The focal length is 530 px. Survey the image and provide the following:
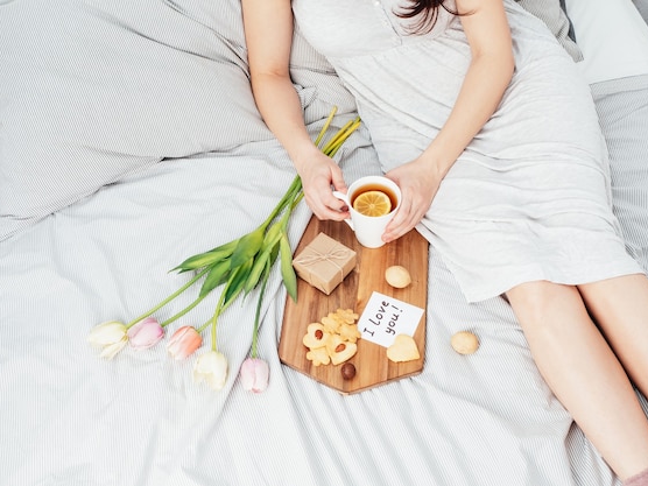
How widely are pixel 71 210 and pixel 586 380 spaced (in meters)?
1.02

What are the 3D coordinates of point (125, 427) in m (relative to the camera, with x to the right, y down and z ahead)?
(-0.32, 0.30, 0.87)

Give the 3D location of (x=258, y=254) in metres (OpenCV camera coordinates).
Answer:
(-0.13, 0.02, 1.01)

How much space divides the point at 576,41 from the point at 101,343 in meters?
1.41

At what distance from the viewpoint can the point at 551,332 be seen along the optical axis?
2.80ft

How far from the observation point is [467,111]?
3.51ft

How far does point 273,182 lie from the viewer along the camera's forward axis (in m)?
1.15

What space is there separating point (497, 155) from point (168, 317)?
2.33 feet

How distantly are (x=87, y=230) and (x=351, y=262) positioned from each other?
1.76ft

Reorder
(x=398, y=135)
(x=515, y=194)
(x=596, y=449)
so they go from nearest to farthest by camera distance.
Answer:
(x=596, y=449) < (x=515, y=194) < (x=398, y=135)

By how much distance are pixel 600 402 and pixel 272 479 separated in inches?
20.4

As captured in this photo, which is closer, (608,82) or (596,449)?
(596,449)

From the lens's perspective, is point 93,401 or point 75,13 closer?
point 93,401

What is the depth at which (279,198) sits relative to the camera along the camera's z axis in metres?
1.12

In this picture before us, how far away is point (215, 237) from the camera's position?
1.06 metres

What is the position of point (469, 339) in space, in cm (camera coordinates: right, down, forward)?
(25, 17, 91)

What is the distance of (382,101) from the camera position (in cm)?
121

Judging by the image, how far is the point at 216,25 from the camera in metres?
1.18

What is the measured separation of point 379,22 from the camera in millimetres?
1120

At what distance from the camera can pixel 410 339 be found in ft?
2.99

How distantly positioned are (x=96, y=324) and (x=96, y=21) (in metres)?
0.62

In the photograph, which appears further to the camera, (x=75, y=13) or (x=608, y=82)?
(x=608, y=82)

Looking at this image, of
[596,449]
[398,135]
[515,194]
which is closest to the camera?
[596,449]
